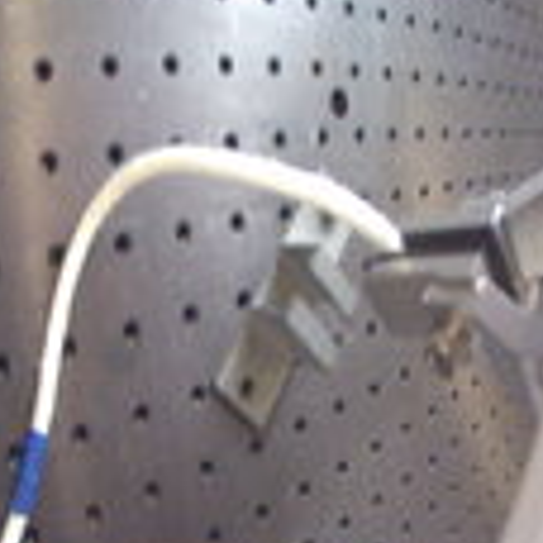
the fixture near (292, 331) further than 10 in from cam no
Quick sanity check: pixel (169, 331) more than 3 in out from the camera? yes
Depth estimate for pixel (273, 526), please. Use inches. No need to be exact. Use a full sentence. The estimated depth of pixel (273, 526) from the camera is 9 in.
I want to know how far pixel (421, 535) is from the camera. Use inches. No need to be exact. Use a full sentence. Pixel (421, 535) has a depth from the camera of 12 in.
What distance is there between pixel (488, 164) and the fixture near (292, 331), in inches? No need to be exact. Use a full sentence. Between pixel (488, 164) and the fixture near (292, 331), the distance is 8 in.
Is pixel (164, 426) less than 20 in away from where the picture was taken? yes
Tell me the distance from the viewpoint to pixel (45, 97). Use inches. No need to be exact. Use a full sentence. Pixel (45, 97) has a depth from the camera of 6 in.
